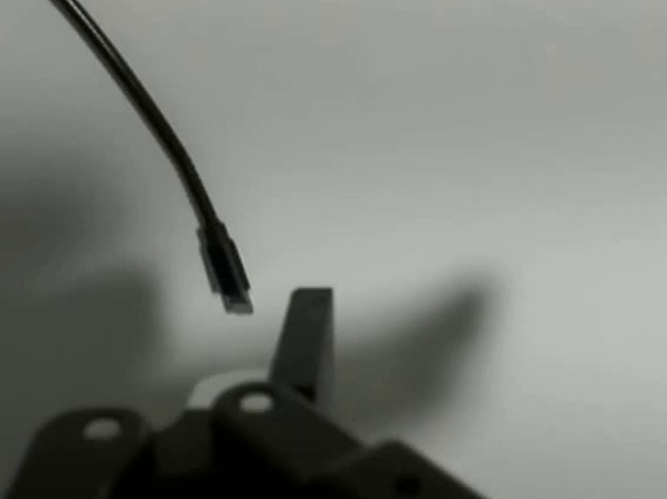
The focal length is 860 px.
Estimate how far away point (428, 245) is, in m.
0.242
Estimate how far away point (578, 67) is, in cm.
22.8
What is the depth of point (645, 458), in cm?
28.3
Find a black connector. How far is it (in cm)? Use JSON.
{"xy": [218, 248], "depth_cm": 22.7}
